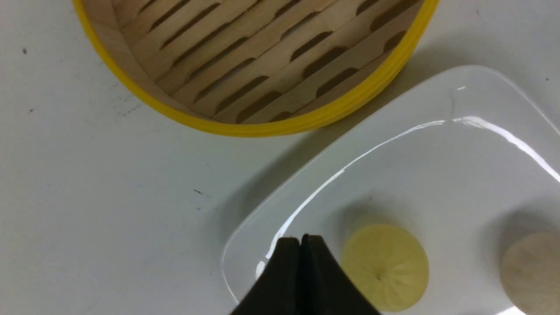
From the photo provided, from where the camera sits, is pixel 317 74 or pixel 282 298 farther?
pixel 317 74

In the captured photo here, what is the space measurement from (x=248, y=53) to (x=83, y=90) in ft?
0.498

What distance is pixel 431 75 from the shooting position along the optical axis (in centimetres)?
26.2

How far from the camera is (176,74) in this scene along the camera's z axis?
0.260 metres

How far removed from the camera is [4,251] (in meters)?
0.349

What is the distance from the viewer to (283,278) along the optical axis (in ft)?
0.294

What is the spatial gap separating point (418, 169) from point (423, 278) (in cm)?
7.0

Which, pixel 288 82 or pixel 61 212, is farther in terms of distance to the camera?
pixel 61 212

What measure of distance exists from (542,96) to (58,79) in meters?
0.353

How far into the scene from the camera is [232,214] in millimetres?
301

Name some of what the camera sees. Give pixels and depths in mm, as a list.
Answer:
- yellow bun [384,267]: 234 mm
- plate [437,144]: 259 mm

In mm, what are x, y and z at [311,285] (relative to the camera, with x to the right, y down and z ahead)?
(7, 28, 90)

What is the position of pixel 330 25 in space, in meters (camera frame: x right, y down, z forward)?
(0.030, -0.085, 0.246)

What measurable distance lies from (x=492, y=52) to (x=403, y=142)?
79 millimetres

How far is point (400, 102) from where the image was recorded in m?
0.244

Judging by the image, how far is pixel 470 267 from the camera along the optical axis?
10.38 inches

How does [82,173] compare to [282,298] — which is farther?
[82,173]

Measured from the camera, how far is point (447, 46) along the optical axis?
0.259 m
